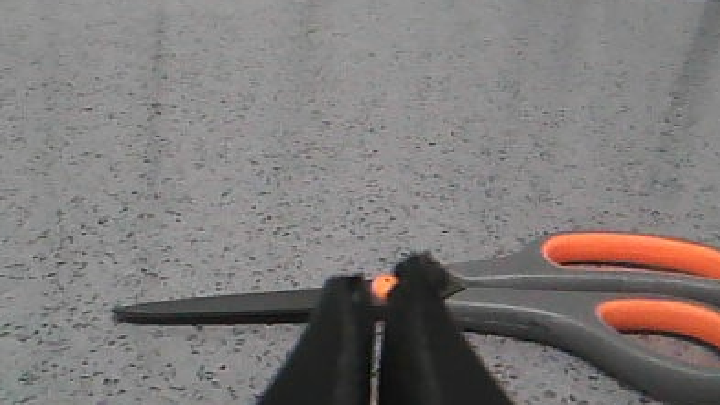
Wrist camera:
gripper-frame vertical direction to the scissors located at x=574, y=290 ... down
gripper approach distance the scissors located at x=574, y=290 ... 148 mm
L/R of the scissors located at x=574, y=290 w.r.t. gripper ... right
